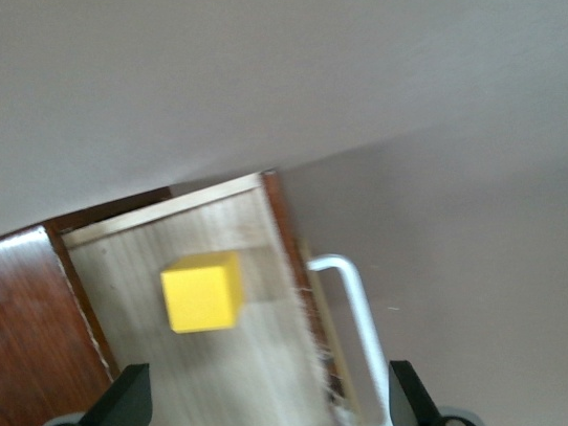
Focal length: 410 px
measured depth of the surface at (272,218):
28 centimeters.
the surface at (116,328) range from camera:
31 centimeters.
sensor-to-surface at (173,142) distance:
45 centimeters.
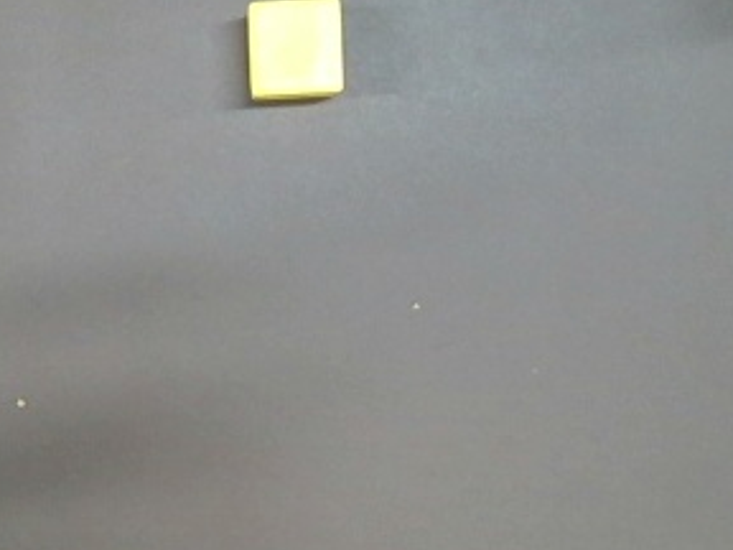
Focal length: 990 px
measured depth of the surface at (426,365):
59 centimeters.
the surface at (591,255) range from camera:
60 centimeters.
sensor-to-surface at (456,528) distance:
61 centimeters.
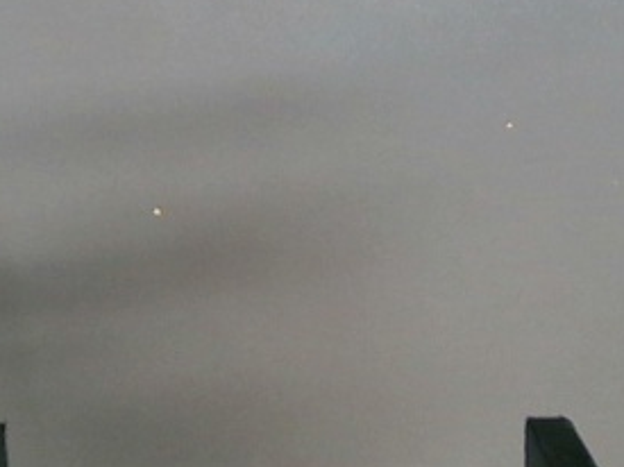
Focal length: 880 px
measured depth of the surface at (554,295):
60 centimeters.
the surface at (132,14) range from camera:
56 centimeters.
sensor-to-surface at (205,116) distance:
58 centimeters.
